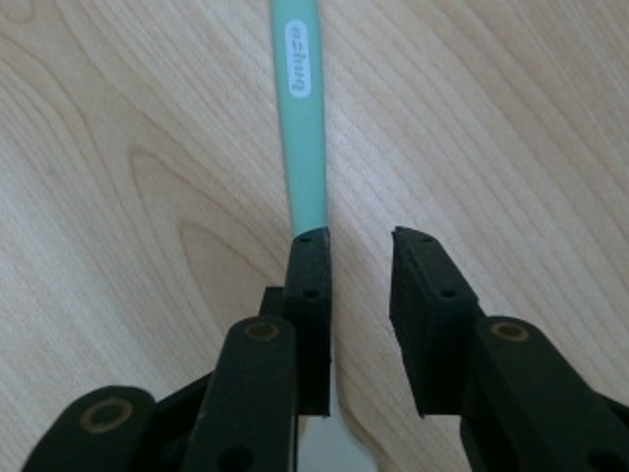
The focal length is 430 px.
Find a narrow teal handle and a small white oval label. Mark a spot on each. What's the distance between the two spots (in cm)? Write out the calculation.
Narrow teal handle: at (295, 24), depth ≈ 13.3 cm
Small white oval label: at (299, 65), depth ≈ 13.5 cm
Difference in the image plane ≈ 1.2 cm
Depth difference = 13.5 − 13.3 = 0.2 cm
Distance = √(difference in the image plane² + depth difference²) = √(1.2² + 0.2²) = 1.2 cm
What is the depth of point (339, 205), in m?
0.14
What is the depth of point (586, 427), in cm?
5.1
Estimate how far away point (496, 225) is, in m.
0.14
